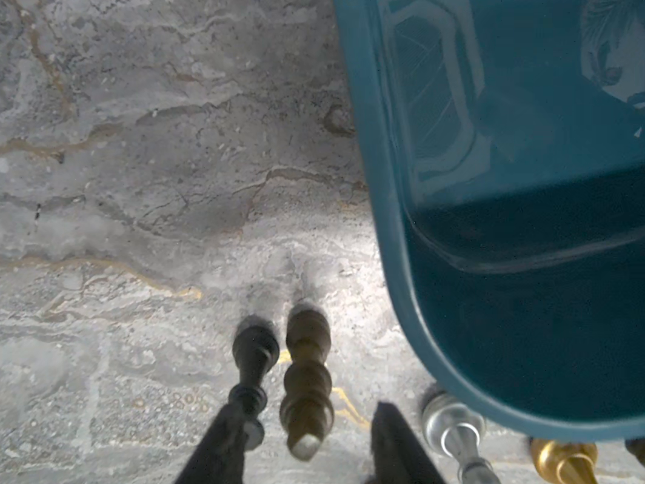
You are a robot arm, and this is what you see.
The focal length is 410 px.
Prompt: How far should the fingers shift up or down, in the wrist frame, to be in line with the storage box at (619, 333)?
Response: up 0.4cm

